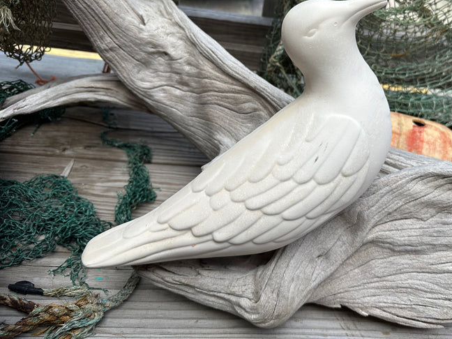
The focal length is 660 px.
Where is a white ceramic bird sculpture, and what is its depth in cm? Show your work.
Pixel: (276, 156)
Opposite edges: (92, 267), (385, 3)
Size in the image = √((385 - 92)² + (267 - 3)²) = 394 px
True size ≈ 32.7 cm
Distance from the camera = focal length · true size / size in the image = 660 · 32.7 / 394 = 54.8 cm
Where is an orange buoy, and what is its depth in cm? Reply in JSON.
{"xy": [426, 139], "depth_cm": 78.9}
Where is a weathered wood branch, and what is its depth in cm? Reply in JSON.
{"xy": [379, 255], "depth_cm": 61.7}
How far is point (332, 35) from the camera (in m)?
0.535
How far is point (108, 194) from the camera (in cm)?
72.7
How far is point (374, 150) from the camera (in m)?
0.554
